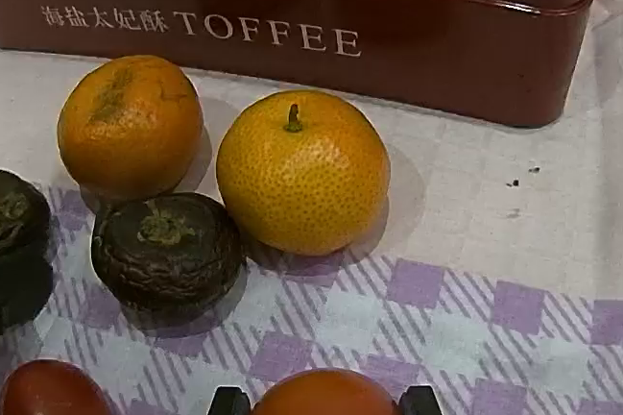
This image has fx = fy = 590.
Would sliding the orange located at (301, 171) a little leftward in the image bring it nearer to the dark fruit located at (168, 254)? yes
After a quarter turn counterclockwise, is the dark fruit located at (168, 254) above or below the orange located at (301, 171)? below
